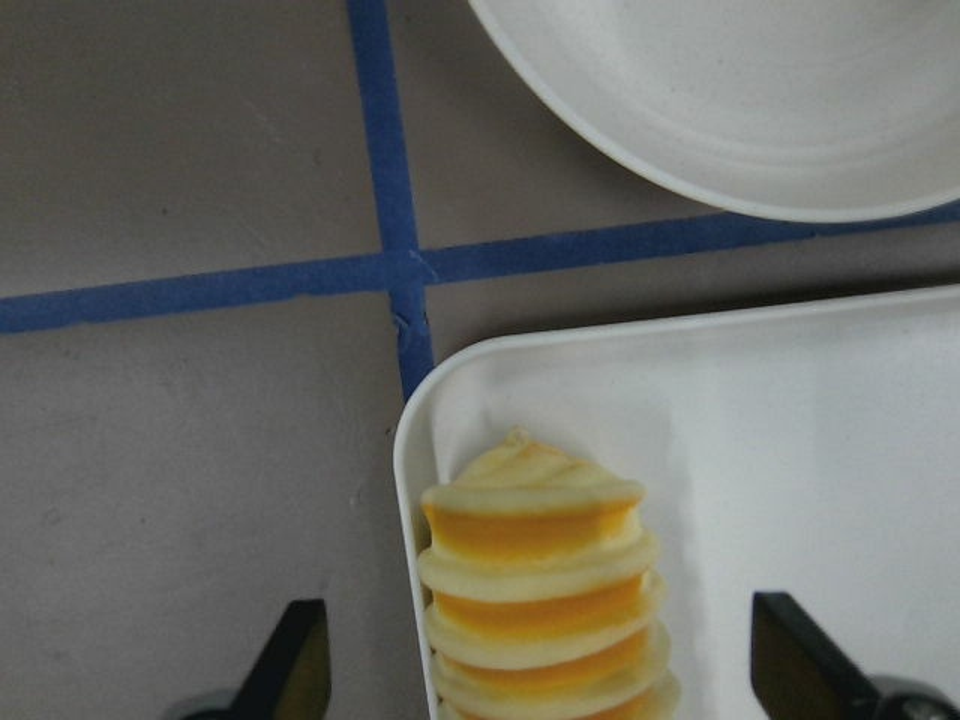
In the wrist camera view, aligning the jaws with the plate seen at (x=812, y=111) takes a move of 2.9 in right and 4.7 in up.
In the gripper's forward direction, the gap from the tips to the plate seen at (x=812, y=111) measures 1.4 in.
